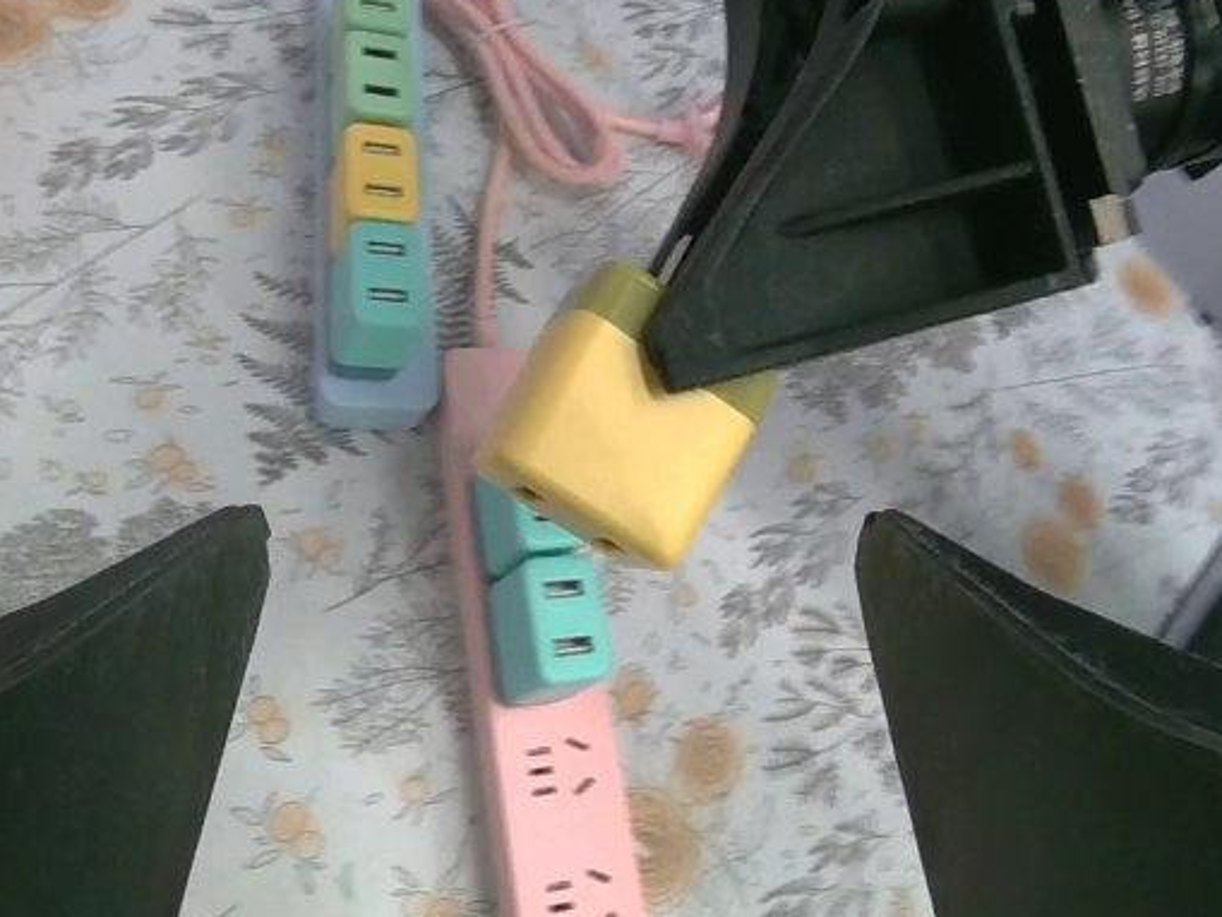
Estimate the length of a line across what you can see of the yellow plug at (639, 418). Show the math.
Real span: about 4.2 cm
Edge pixels: (528, 355), (731, 471)
Span in pixels = sqrt((731 - 528)^2 + (471 - 355)^2) = 234 px
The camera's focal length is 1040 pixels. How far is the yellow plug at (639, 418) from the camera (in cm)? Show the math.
Depth = focal length * real span / span in pixels = 1040 * 4.2 / 234 = 18.7 cm
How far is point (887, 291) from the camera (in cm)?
19.6
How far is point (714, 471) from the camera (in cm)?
18.8
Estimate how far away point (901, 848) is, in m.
0.411
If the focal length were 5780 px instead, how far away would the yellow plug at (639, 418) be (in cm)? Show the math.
Depth = focal length * real span / span in pixels = 5780 * 4.2 / 234 = 103.7 cm
